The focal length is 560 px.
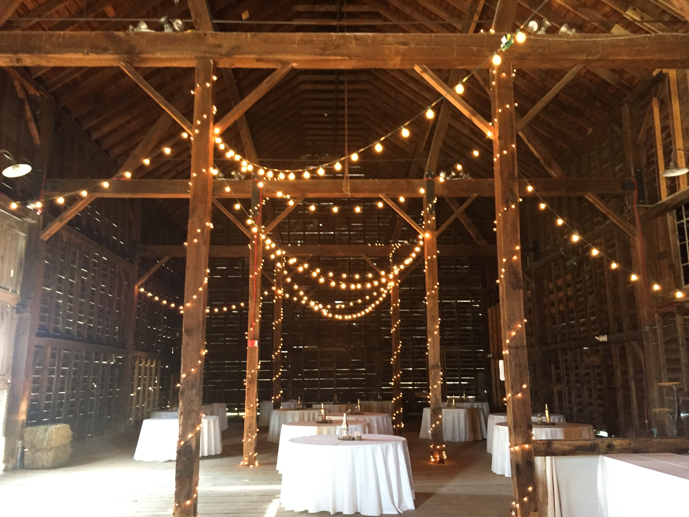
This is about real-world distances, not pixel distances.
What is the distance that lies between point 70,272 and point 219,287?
6.27 metres

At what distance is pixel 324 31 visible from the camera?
1059cm

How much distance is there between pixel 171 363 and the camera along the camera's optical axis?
1533 centimetres

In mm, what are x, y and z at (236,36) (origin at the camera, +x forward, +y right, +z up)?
(5430, -1046, 2142)

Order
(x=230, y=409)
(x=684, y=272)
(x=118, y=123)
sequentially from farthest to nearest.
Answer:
(x=230, y=409), (x=118, y=123), (x=684, y=272)

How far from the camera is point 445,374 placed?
612 inches

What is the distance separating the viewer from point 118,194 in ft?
29.3

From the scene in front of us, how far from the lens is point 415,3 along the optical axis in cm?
898

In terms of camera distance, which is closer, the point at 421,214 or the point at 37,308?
the point at 37,308

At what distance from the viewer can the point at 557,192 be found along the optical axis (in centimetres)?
901

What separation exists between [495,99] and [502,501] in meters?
3.88

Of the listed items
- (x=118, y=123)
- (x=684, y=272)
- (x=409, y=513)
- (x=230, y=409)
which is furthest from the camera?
(x=230, y=409)

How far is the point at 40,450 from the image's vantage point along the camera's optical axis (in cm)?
752

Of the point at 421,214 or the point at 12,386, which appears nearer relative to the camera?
the point at 12,386

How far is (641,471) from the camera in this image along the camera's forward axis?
3436 mm

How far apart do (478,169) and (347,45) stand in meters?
7.72

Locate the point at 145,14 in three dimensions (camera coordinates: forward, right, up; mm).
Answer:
(8055, -2848, 3493)

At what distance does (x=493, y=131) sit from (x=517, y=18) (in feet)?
12.1

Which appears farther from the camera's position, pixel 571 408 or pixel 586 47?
pixel 571 408

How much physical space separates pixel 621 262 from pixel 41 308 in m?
9.20

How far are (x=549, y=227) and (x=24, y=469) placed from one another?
10471 millimetres

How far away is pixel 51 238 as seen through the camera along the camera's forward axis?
888cm

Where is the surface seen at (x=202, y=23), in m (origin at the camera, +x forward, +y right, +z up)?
(6.13, -1.54, 2.55)
